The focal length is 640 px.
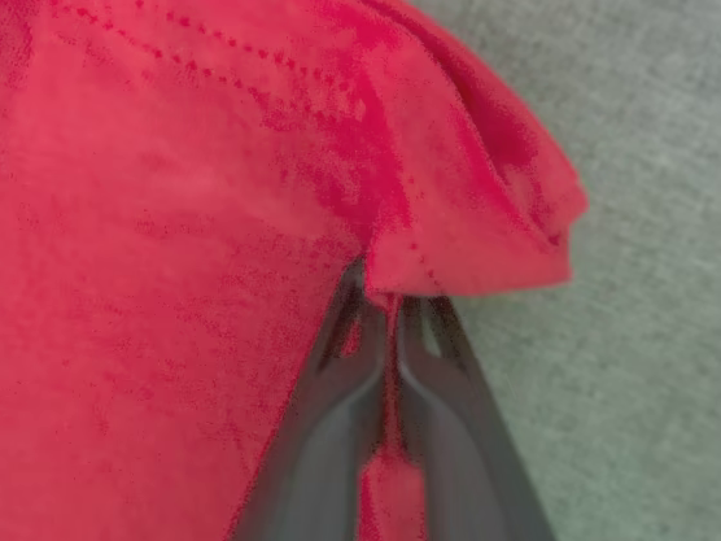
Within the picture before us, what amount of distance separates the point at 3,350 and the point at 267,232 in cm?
4.6

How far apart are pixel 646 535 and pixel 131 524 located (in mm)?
82

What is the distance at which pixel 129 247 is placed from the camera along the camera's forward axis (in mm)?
97

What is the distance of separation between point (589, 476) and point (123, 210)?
82 millimetres

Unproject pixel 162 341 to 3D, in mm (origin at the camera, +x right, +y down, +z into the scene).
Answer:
(-31, 11, 100)

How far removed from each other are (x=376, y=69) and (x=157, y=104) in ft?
0.106

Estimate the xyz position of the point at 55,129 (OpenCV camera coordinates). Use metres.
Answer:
(-0.045, -0.021, 0.093)

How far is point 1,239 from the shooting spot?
97mm

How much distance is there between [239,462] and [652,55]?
0.284 ft

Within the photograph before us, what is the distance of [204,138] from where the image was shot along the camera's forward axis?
0.092 m

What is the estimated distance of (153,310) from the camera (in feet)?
0.325

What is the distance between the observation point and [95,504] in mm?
104

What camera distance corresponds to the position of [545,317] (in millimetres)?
92

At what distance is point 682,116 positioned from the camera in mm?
86

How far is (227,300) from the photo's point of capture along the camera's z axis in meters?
0.099

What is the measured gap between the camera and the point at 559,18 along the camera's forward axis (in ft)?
0.275

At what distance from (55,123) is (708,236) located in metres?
0.097

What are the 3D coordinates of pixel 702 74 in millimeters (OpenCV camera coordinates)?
(48, -27, 85)
